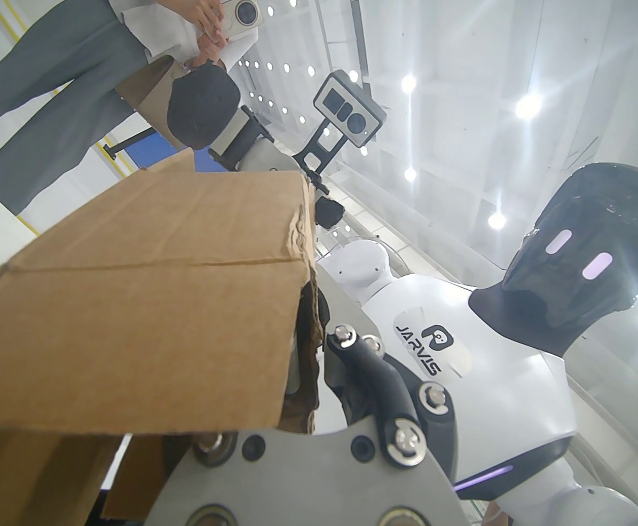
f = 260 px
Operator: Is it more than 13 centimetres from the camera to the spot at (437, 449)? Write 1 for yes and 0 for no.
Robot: 0
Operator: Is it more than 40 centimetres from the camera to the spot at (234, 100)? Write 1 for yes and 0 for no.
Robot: 0
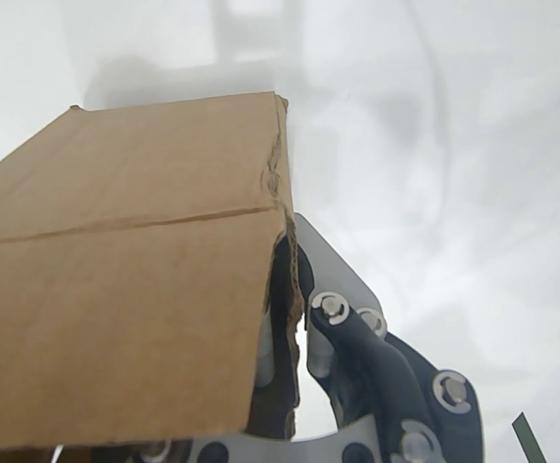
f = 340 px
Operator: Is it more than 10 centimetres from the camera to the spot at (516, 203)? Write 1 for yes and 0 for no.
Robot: 1
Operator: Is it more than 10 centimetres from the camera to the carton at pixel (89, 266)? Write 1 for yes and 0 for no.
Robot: 0
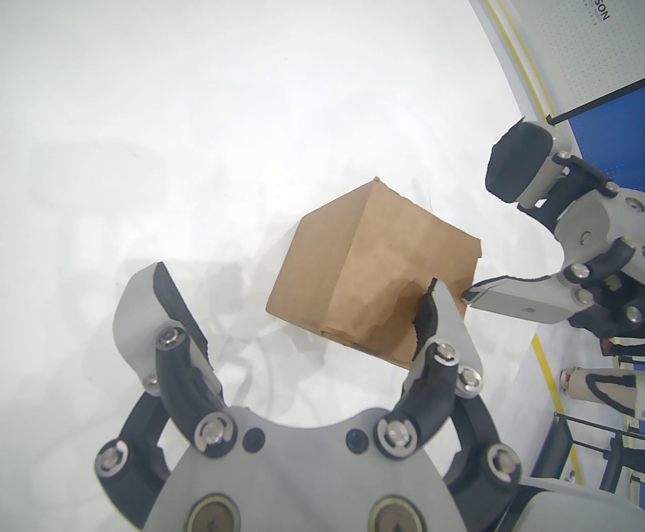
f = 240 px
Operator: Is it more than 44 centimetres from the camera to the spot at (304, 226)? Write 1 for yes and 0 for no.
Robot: 0
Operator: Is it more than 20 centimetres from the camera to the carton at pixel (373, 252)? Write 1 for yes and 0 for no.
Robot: 0
